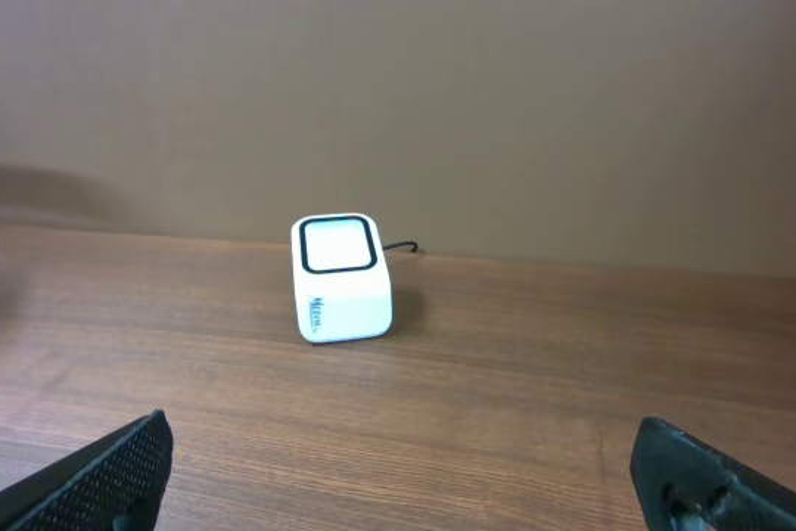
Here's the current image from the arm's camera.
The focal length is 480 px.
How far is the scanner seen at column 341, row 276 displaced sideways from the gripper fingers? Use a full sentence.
The horizontal offset in the image from the tool tip to the scanner seen at column 341, row 276 is 2.3 in to the left.
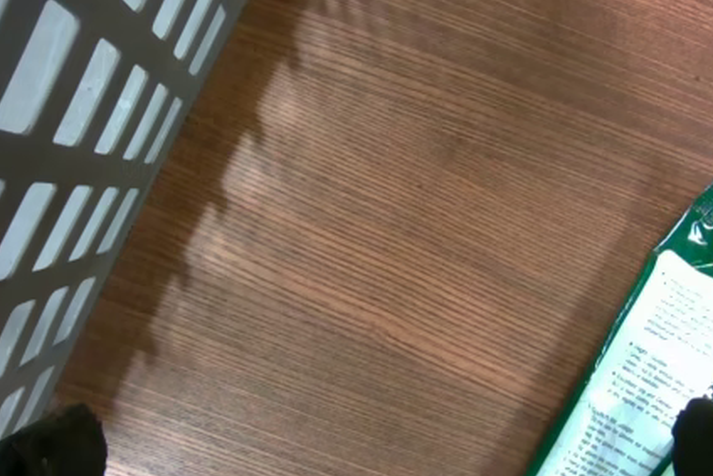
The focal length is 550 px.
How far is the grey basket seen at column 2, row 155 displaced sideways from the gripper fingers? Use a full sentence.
The horizontal offset in the image from the tool tip to the grey basket seen at column 2, row 155 is 3.0 in to the left.
